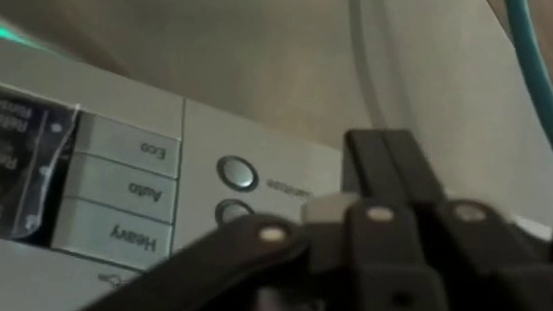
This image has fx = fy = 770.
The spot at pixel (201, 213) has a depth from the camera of 20.6 centimetres.
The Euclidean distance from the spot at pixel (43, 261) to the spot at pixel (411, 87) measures 21.4 centimetres.
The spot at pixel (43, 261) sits 17.6 centimetres from the camera.
